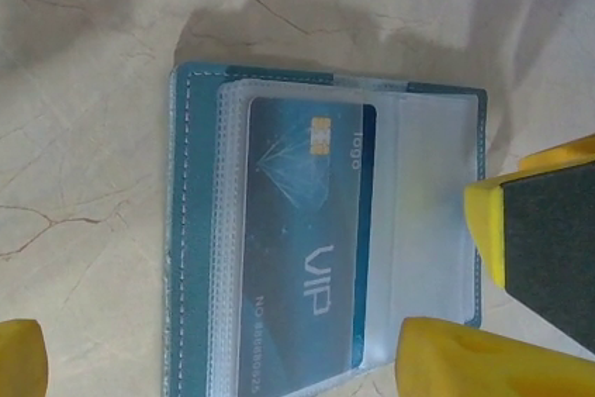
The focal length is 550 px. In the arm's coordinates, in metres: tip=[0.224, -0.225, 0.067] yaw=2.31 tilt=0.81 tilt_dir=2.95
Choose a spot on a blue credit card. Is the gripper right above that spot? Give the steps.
Blue credit card: at (310, 169)
Where the gripper would land: (83, 287)
Gap right in the image ≈ 0.066 m
Gap up in the image ≈ 0.026 m
Image right, in the arm's axes = (cos(yaw), sin(yaw)) = (cos(2.31), sin(2.31)) = (-0.674, 0.739)
Image up, in the arm's axes = (-sin(yaw), cos(yaw)) = (-0.739, -0.674)
Move = gap right * image right + gap up * image up = 0.066 * (-0.674, 0.739) + 0.026 * (-0.739, -0.674) = (-0.064, 0.031) m
New position = tip + move = (0.224, -0.225) + (-0.064, 0.031) = (0.160, -0.194) m
Distance to move = sqrt((-0.064)^2 + 0.031^2) = 0.071 m
Lined up (within 0.02 m)? 0.071 >= 0.02, so no
